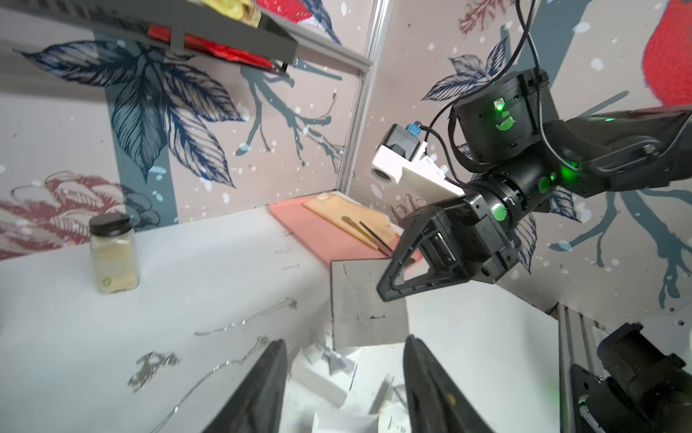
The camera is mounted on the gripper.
- how far left-right is the flat grey foam insert located at [367, 303] relative to the hand
Measure in mm.
= 20 to the right
